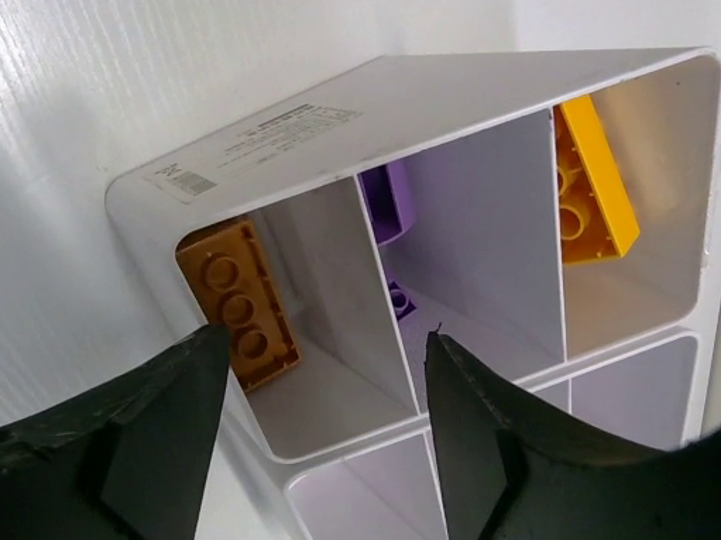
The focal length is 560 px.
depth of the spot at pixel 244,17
It's roughly 8.0 inches from the lens.
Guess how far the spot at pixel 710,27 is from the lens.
16.4 inches from the camera.
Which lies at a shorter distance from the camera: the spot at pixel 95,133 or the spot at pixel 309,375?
That would be the spot at pixel 95,133.
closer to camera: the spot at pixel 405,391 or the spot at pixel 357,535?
The spot at pixel 405,391 is in front.
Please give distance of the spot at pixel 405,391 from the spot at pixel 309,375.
About 1.9 inches apart.
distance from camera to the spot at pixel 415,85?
Looks like 7.5 inches.
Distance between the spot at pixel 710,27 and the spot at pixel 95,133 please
Approximately 17.4 inches.
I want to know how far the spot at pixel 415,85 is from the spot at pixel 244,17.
Around 2.8 inches.
